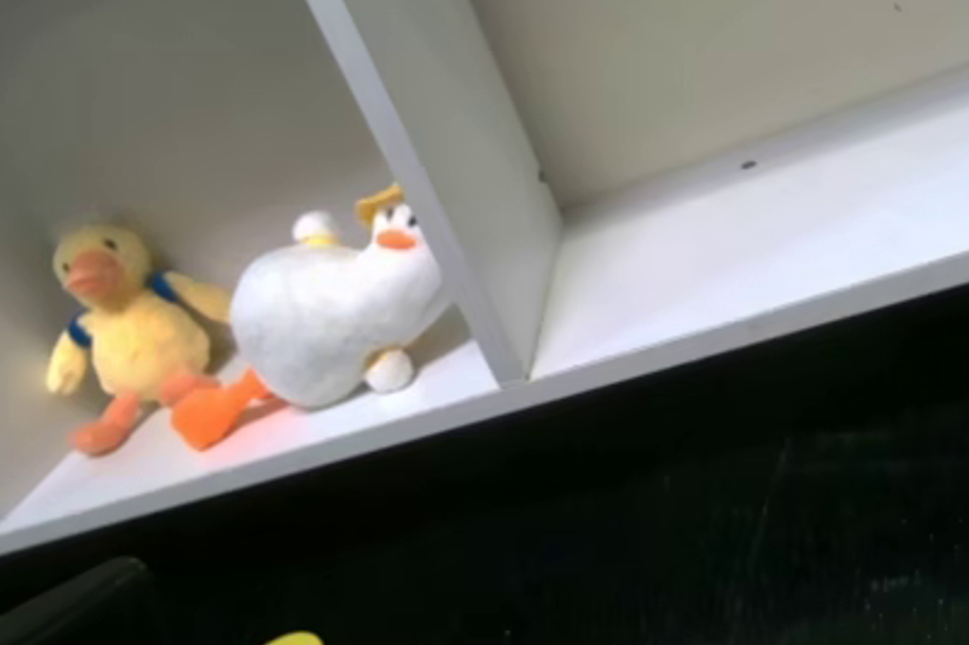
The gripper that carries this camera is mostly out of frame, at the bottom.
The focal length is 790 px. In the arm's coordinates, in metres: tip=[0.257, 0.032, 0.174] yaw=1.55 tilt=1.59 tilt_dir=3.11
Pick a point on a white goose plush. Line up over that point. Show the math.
White goose plush: at (334, 305)
Spot straight below the gripper: below the picture
Offset right in the picture ≈ -0.114 m
Offset up in the picture ≈ 0.241 m
Picture right, in the arm's axes = (cos(yaw), sin(yaw)) = (cos(1.55), sin(1.55)) = (0.021, 1.000)
Picture up, in the arm's axes = (-sin(yaw), cos(yaw)) = (-1.000, 0.021)
Move = offset right · picture right + offset up · picture up = -0.114 · (0.021, 1.000) + 0.241 · (-1.000, 0.021) = (-0.243, -0.109) m
New position = tip + move = (0.257, 0.032) + (-0.243, -0.109) = (0.014, -0.077) m
Distance to move = √((-0.243)² + (-0.109)²) = 0.266 m
Lined up before the move (within 0.02 m)? 0.266 ≥ 0.02, so no
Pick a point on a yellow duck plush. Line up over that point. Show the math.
Yellow duck plush: at (136, 334)
Spot straight below the gripper: below the picture
Offset right in the picture ≈ -0.267 m
Offset up in the picture ≈ 0.325 m
Picture right, in the arm's axes = (cos(yaw), sin(yaw)) = (cos(1.55), sin(1.55)) = (0.021, 1.000)
Picture up, in the arm's axes = (-sin(yaw), cos(yaw)) = (-1.000, 0.021)
Move = offset right · picture right + offset up · picture up = -0.267 · (0.021, 1.000) + 0.325 · (-1.000, 0.021) = (-0.331, -0.260) m
New position = tip + move = (0.257, 0.032) + (-0.331, -0.260) = (-0.074, -0.228) m
Distance to move = √((-0.331)² + (-0.260)²) = 0.421 m
Lined up before the move (within 0.02 m)? 0.421 ≥ 0.02, so no
